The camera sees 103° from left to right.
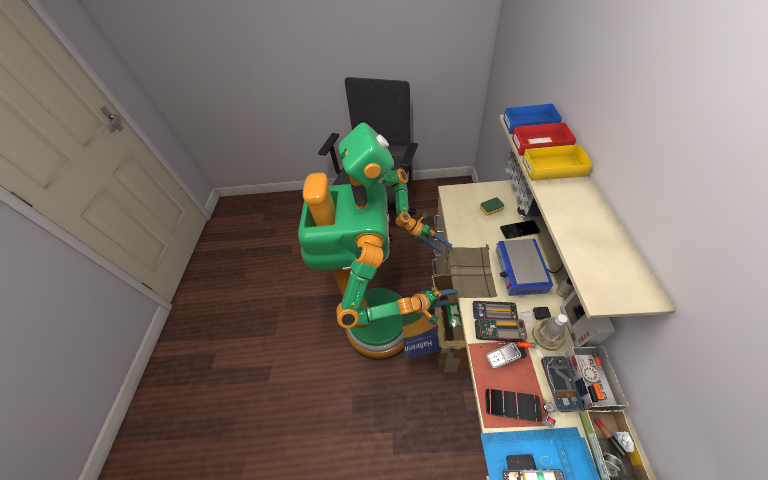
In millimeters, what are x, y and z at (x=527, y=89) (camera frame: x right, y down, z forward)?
(687, -721, 1483)

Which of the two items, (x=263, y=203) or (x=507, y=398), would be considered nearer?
(x=507, y=398)

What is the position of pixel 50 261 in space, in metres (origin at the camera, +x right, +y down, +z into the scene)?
(-1.592, 0.103, 1.477)

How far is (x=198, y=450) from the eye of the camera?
1640 mm

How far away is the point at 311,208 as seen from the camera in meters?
1.002

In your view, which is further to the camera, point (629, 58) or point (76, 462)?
point (76, 462)

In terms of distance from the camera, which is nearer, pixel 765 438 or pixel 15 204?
pixel 765 438

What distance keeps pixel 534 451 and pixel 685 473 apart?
0.335 m

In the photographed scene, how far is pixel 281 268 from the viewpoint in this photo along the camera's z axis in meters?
2.304

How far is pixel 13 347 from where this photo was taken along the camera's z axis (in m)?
1.317

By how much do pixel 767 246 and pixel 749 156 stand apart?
0.166 m

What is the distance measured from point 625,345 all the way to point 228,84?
8.213 ft

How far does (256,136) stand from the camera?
2.388m

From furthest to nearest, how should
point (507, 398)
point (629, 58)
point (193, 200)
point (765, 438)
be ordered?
1. point (193, 200)
2. point (507, 398)
3. point (629, 58)
4. point (765, 438)

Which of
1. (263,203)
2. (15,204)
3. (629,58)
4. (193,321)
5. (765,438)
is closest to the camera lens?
(765,438)

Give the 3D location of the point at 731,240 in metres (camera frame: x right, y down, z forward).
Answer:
(0.683, 0.001, 0.608)

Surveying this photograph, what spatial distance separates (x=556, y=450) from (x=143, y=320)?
7.538ft

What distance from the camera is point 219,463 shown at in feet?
5.233

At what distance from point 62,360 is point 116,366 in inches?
12.01

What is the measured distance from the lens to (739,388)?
24.15 inches

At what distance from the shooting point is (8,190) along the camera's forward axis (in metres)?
1.340

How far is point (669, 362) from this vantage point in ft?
2.548

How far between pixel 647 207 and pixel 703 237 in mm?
166
